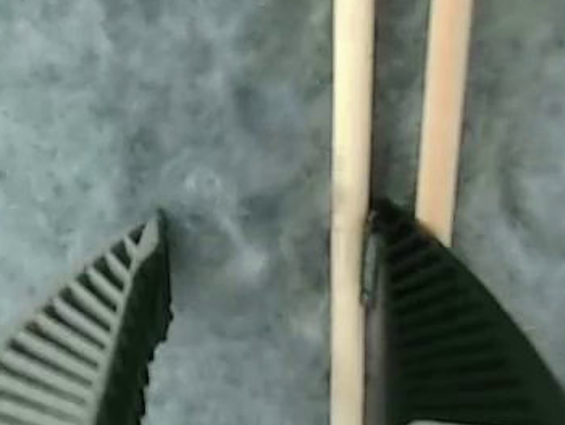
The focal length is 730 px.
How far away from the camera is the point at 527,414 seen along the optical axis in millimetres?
85

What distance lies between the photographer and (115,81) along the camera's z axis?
0.111m

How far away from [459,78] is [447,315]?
3.8 centimetres

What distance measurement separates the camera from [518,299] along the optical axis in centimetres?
13.2

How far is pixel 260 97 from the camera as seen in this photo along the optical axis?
0.376 ft

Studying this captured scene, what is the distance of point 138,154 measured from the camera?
0.115 meters

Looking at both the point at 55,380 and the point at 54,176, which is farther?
the point at 54,176

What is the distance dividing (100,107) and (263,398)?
59mm

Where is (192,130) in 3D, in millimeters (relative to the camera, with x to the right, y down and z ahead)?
(-14, -13, 115)

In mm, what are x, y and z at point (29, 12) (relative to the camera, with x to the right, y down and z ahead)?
(-38, -30, 106)

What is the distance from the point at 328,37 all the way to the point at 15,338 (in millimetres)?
63

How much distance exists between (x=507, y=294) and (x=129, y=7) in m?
0.081

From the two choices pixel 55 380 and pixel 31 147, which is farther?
pixel 31 147

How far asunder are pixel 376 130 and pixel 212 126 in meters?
0.027

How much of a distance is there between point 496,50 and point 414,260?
0.120 ft

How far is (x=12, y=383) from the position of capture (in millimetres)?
89

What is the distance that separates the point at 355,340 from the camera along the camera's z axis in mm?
128

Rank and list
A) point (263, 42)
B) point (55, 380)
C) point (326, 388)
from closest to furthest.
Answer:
point (55, 380) → point (263, 42) → point (326, 388)

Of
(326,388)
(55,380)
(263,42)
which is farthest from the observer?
(326,388)

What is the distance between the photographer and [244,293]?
0.126m

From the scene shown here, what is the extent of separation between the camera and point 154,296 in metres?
0.110

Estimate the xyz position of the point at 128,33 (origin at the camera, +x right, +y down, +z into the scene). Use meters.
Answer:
(-0.024, -0.027, 0.109)
